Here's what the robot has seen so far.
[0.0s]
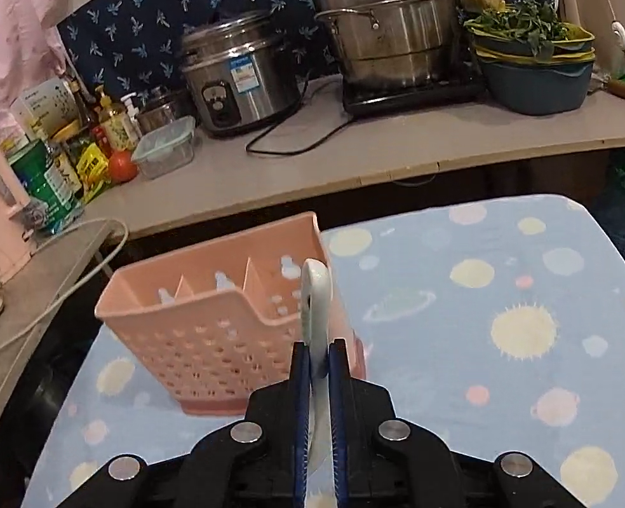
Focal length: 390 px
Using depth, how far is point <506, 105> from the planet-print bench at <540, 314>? 46.8 centimeters.
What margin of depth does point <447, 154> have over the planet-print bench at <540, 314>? 22.5 centimeters.
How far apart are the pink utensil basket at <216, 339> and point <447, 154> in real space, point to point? 43.1 centimeters.
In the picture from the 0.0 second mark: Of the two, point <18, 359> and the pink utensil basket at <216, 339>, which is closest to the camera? The pink utensil basket at <216, 339>.
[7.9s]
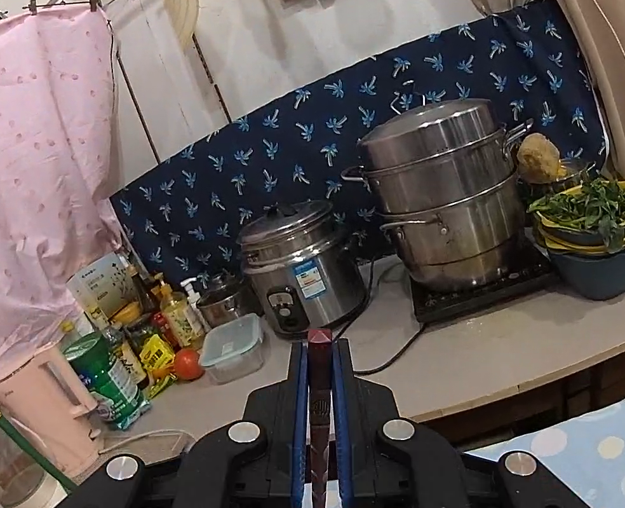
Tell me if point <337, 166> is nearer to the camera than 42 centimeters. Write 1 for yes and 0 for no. 0
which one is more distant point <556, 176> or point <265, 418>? Point <556, 176>.
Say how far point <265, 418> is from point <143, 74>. 132.6 centimeters.
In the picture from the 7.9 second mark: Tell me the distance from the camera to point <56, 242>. 94.1 centimeters.
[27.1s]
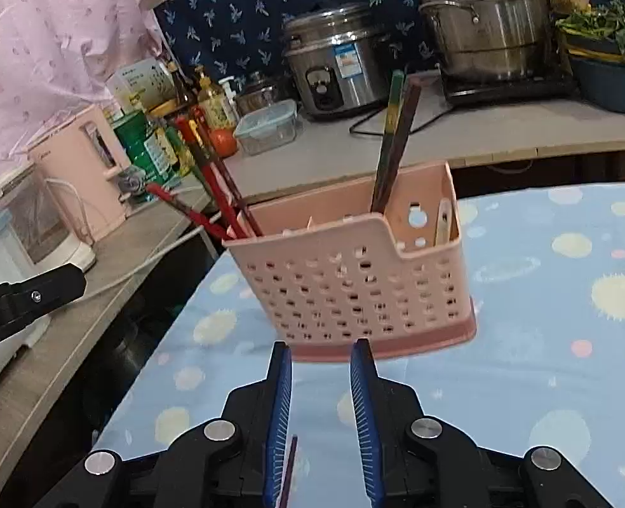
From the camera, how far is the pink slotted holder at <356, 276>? 30.2 centimeters.
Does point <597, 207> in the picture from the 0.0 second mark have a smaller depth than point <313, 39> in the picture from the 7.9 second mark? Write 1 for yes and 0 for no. 1
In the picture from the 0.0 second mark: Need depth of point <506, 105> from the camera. 62.2 centimeters.
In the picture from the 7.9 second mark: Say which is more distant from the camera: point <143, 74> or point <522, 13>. Point <143, 74>.
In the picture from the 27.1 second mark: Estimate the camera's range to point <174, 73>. 103.6 centimeters.
